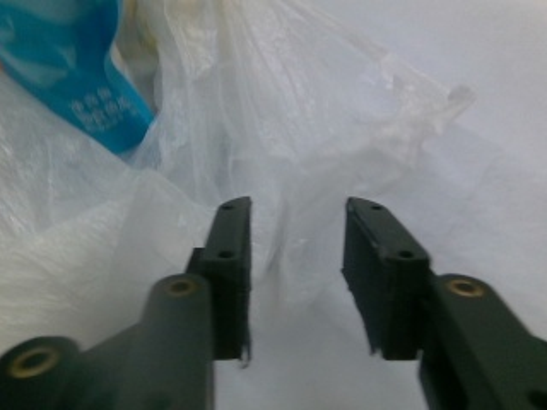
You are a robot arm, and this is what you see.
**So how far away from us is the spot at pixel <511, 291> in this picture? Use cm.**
I'd estimate 13.7 cm.

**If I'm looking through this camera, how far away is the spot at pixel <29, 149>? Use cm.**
Approximately 17.3 cm.

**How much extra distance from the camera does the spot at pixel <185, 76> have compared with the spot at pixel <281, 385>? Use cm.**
Around 5.5 cm deeper.

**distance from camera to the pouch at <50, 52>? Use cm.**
Approximately 12.3 cm.

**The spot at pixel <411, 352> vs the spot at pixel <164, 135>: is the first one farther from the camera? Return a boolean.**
False

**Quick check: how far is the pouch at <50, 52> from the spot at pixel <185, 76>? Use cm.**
Best guess: 6.8 cm.

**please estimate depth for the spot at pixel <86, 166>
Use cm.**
Approximately 17.0 cm.

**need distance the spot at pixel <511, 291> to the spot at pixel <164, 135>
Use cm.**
About 15.8 cm apart.

